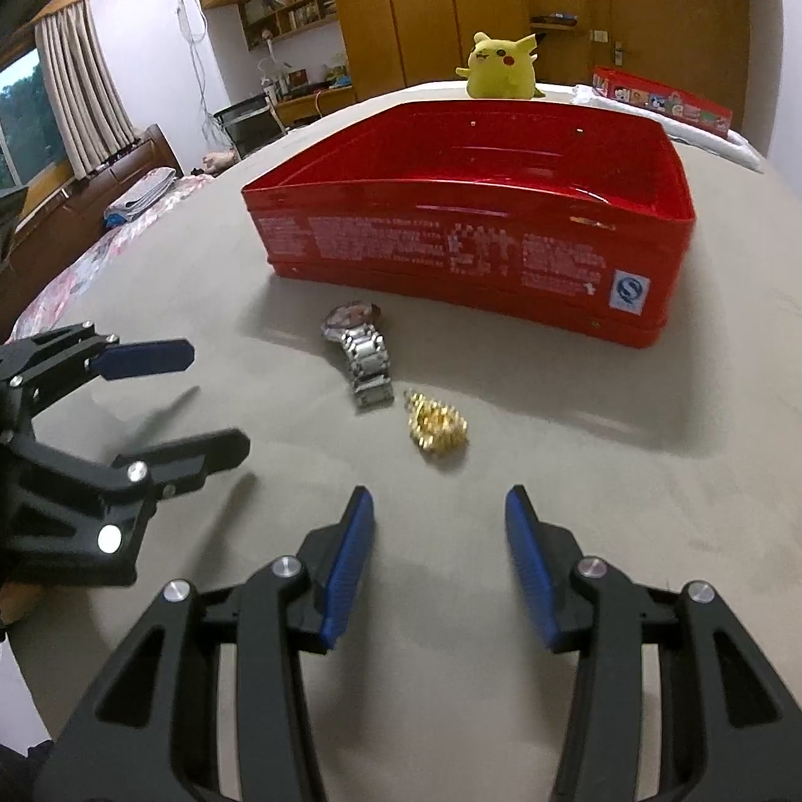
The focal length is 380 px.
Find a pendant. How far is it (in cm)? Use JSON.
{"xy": [436, 425], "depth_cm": 14.3}
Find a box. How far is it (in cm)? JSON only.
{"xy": [481, 253], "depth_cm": 15.9}
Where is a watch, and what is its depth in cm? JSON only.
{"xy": [361, 351], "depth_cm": 15.8}
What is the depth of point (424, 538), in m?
0.123
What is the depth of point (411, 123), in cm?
30.1
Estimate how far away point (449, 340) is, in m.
0.176
